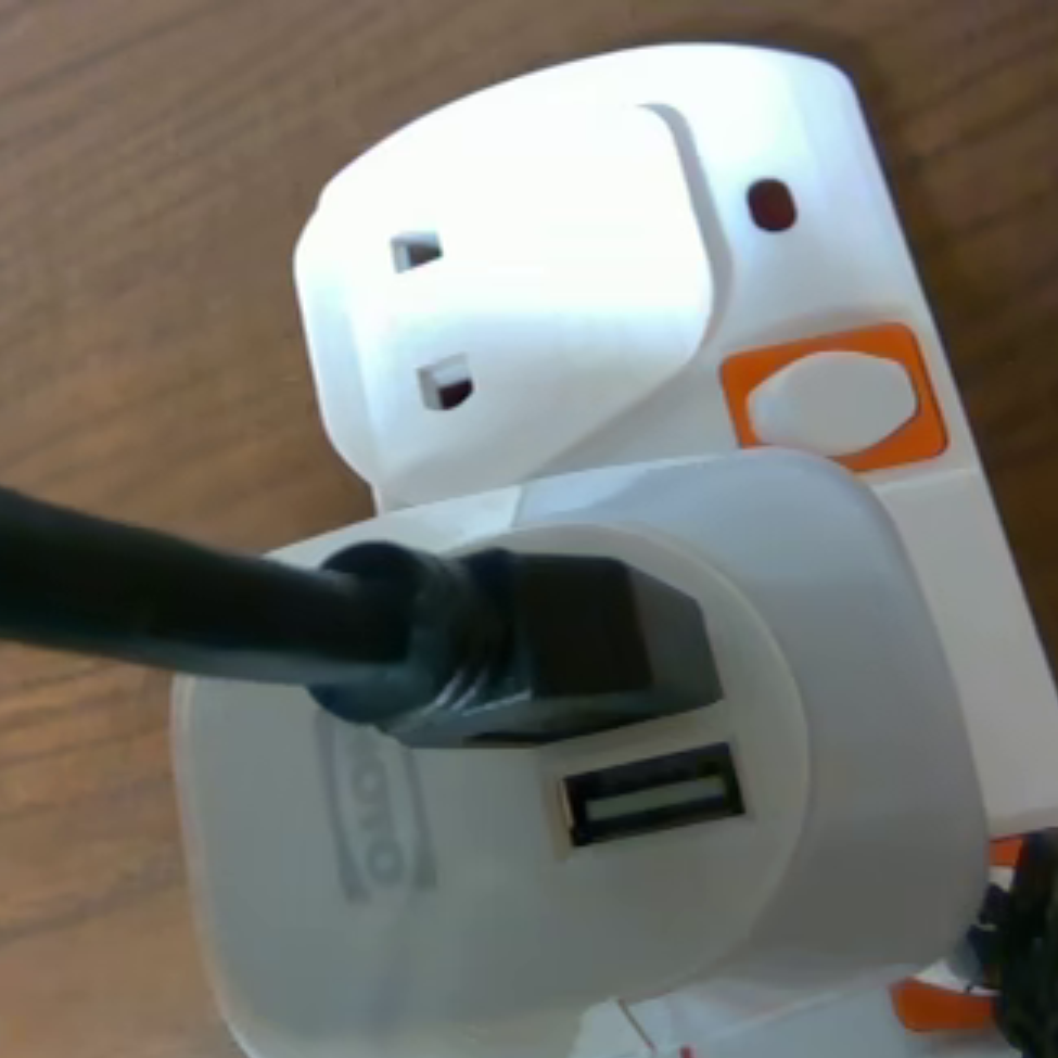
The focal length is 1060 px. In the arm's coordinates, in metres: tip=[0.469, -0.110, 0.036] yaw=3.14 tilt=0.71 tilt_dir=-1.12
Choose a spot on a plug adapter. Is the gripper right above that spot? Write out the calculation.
Plug adapter: pixel (502, 812)
Spot straight below the gripper: (424, 968)
Gap right in the image ≈ 0.012 m
Gap up in the image ≈ 0.014 m
Image right, in the arm's axes = (cos(yaw), sin(yaw)) = (cos(3.14), sin(3.14)) = (-1.000, 0.002)
Image up, in the arm's axes = (-sin(yaw), cos(yaw)) = (-0.002, -1.000)
Move = gap right * image right + gap up * image up = 0.012 * (-1.000, 0.002) + 0.014 * (-0.002, -1.000) = (-0.012, -0.014) m
New position = tip + move = (0.469, -0.110) + (-0.012, -0.014) = (0.457, -0.124) m
Length of the move = sqrt((-0.012)^2 + (-0.014)^2) = 0.018 m
Lined up (within 0.02 m)? 0.018 < 0.02, so yes
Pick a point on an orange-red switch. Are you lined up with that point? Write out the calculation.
Orange-red switch: pixel (825, 398)
Spot straight below the gripper: (424, 968)
Gap right in the image ≈ 0.038 m
Gap up in the image ≈ 0.057 m
Image right, in the arm's axes = (cos(yaw), sin(yaw)) = (cos(3.14), sin(3.14)) = (-1.000, 0.002)
Image up, in the arm's axes = (-sin(yaw), cos(yaw)) = (-0.002, -1.000)
Move = gap right * image right + gap up * image up = 0.038 * (-1.000, 0.002) + 0.057 * (-0.002, -1.000) = (-0.038, -0.057) m
New position = tip + move = (0.469, -0.110) + (-0.038, -0.057) = (0.431, -0.167) m
Length of the move = sqrt((-0.038)^2 + (-0.057)^2) = 0.069 m
Lined up (within 0.02 m)? 0.069 >= 0.02, so no
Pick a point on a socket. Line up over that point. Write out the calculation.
Socket: pixel (701, 226)
Spot straight below the gripper: (424, 968)
Gap right in the image ≈ 0.026 m
Gap up in the image ≈ 0.076 m
Image right, in the arm's axes = (cos(yaw), sin(yaw)) = (cos(3.14), sin(3.14)) = (-1.000, 0.002)
Image up, in the arm's axes = (-sin(yaw), cos(yaw)) = (-0.002, -1.000)
Move = gap right * image right + gap up * image up = 0.026 * (-1.000, 0.002) + 0.076 * (-0.002, -1.000) = (-0.026, -0.076) m
New position = tip + move = (0.469, -0.110) + (-0.026, -0.076) = (0.443, -0.186) m
Length of the move = sqrt((-0.026)^2 + (-0.076)^2) = 0.080 m
Lined up before moving (within 0.02 m)? 0.080 >= 0.02, so no
